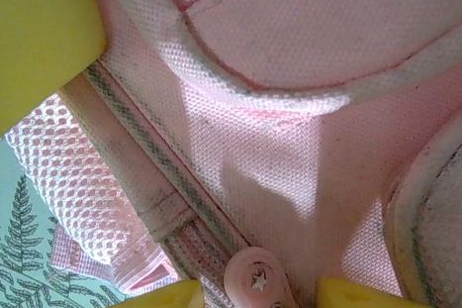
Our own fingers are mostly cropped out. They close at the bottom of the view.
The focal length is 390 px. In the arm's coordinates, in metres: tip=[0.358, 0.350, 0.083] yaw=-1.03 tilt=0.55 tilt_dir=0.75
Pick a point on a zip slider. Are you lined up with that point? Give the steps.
Zip slider: at (256, 283)
Where the gripper would land: (261, 296)
Gap right in the picture ≈ 0.000 m
Gap up in the picture ≈ 0.004 m
Picture right, in the arm's axes = (cos(yaw), sin(yaw)) = (cos(-1.03), sin(-1.03)) = (0.515, -0.857)
Picture up, in the arm's axes = (-sin(yaw), cos(yaw)) = (0.857, 0.515)
Move = gap right × picture right + gap up × picture up = 0.000 × (0.515, -0.857) + 0.004 × (0.857, 0.515) = (0.003, 0.002) m
Target = tip + move = (0.358, 0.350) + (0.003, 0.002) = (0.361, 0.352) m
Length of the move = √(0.003² + 0.002²) = 0.004 m
Lined up (within 0.02 m)? 0.004 < 0.02, so yes
